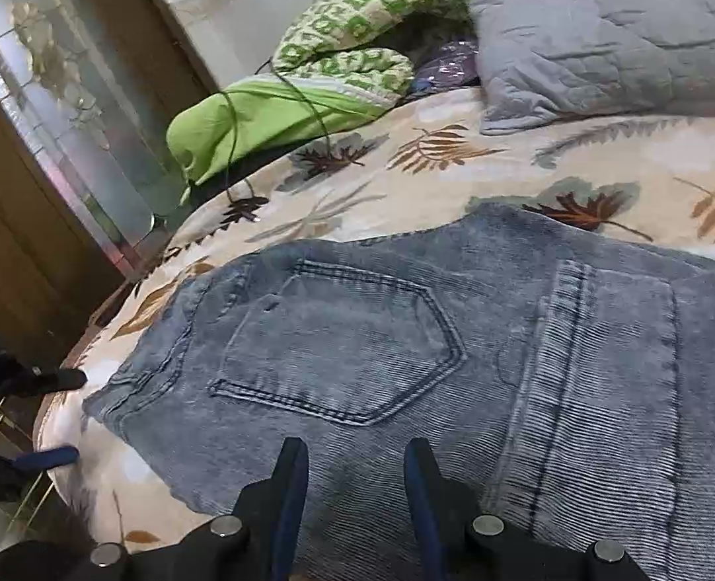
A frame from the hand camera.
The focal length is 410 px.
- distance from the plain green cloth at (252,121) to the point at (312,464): 58 cm
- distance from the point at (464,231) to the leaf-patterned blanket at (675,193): 19 cm
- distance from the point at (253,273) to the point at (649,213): 30 cm
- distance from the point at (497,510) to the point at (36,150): 109 cm
